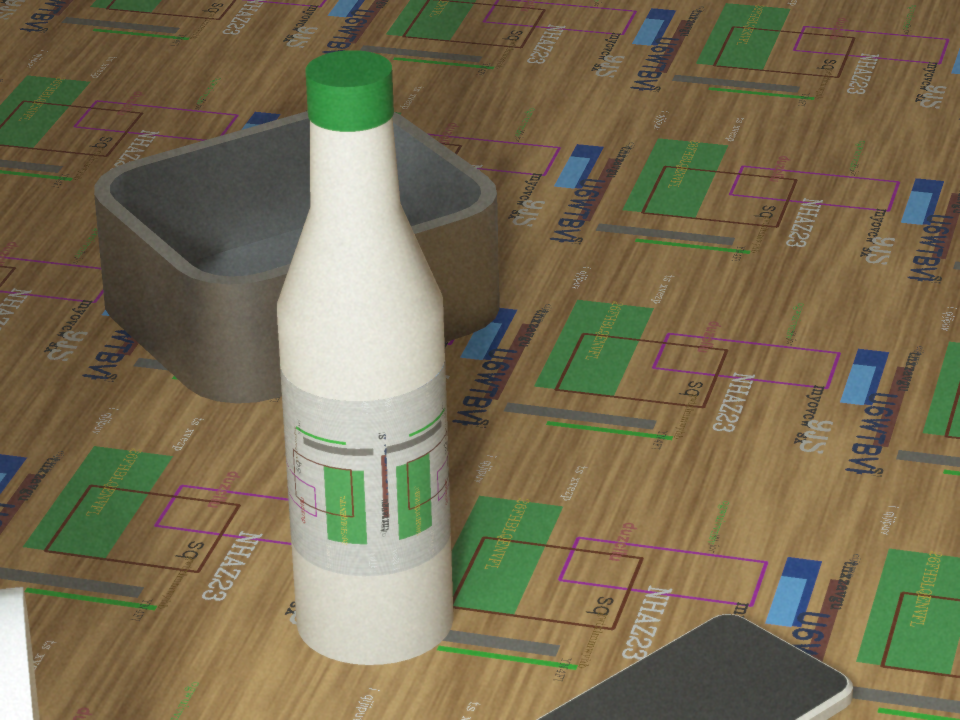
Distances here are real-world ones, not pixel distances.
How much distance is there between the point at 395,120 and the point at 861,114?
0.857 ft

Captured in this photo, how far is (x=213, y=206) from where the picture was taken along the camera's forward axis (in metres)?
1.455

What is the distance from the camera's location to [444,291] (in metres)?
1.386

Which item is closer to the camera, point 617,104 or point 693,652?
point 693,652

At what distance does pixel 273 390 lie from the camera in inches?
53.47

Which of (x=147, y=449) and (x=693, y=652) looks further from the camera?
(x=147, y=449)

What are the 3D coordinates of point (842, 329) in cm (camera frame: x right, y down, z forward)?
(15.9, -1.3, 140.0)

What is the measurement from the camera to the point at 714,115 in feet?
5.209

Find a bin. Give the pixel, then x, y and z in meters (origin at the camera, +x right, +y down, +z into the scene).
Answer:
(258,229), at (-0.102, -0.060, 1.475)

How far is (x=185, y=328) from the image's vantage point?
135.2 centimetres

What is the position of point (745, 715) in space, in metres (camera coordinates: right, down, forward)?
(0.095, 0.128, 1.145)

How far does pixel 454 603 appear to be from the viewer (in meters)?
1.225

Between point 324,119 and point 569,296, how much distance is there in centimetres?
35.2

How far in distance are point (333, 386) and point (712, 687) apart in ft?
0.583

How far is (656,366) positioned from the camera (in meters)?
1.376

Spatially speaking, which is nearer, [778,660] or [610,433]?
[778,660]

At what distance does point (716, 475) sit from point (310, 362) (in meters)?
0.234

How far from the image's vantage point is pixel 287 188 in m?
1.474
